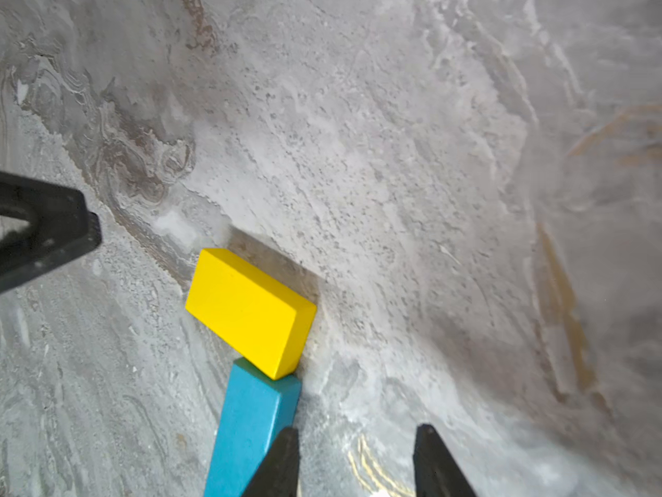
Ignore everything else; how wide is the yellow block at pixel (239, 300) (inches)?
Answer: 1.3
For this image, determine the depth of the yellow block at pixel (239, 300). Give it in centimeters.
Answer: 15.0
